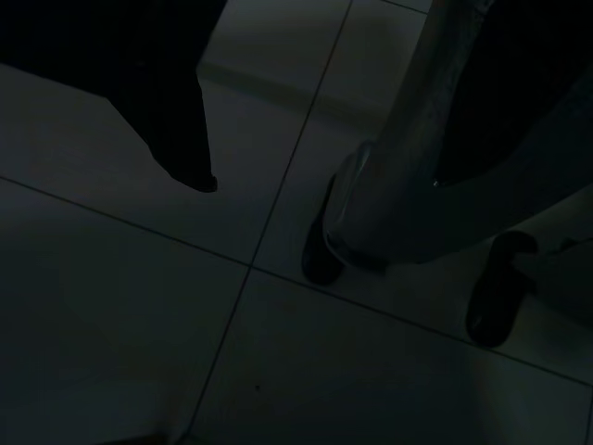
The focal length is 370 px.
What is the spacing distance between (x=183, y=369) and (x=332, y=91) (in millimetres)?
488

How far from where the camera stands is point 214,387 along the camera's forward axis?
1.714 ft

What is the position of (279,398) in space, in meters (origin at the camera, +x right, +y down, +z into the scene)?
(-0.021, 0.239, 0.523)

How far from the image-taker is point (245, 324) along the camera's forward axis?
21.25 inches

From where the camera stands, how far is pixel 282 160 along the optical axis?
1.905 feet

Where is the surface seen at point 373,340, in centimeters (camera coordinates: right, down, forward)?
(11.7, 16.2, 53.9)

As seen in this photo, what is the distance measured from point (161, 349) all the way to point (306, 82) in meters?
0.473

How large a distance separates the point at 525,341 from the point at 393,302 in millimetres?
206

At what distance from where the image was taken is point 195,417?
51.4 cm

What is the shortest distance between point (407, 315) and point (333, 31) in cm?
48.5

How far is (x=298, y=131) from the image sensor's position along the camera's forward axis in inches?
23.19

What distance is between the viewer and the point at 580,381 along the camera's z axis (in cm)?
53.8

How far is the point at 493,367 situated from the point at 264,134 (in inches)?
19.44

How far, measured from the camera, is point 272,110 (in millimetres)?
593

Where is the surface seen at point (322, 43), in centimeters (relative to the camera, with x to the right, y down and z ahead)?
(4.8, -31.8, 61.8)

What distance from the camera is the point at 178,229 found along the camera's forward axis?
22.16 inches

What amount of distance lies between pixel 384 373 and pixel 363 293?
0.118 metres

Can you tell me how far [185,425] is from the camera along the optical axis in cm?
51.2
